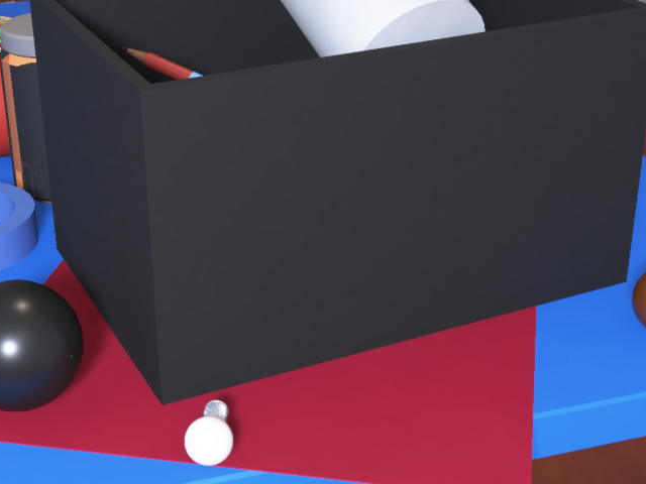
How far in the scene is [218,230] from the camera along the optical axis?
59.1cm

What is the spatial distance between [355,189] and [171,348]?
4.89 inches

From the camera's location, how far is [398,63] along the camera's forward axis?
1.965ft

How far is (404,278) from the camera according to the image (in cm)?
65.7

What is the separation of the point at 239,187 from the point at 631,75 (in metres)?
0.238

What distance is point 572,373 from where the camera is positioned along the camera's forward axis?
648 millimetres

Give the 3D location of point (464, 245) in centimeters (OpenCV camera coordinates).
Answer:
(7.8, 0.2, 66.7)

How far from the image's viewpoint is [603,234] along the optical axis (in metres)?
0.713

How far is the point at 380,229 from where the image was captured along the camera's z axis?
63.6 centimetres

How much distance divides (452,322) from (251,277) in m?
0.136

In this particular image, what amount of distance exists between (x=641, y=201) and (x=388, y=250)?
279mm

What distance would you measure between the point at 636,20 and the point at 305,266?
22.6 cm

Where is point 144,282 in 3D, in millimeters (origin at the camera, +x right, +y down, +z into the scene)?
(-89, 20, 600)

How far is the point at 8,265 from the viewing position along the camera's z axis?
2.480ft

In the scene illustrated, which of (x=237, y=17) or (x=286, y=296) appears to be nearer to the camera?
(x=286, y=296)

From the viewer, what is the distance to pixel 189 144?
0.564 m

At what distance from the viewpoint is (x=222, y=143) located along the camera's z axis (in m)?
0.572

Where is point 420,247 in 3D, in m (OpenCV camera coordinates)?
(0.053, 0.003, 0.654)

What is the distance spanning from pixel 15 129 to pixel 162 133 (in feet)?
0.985
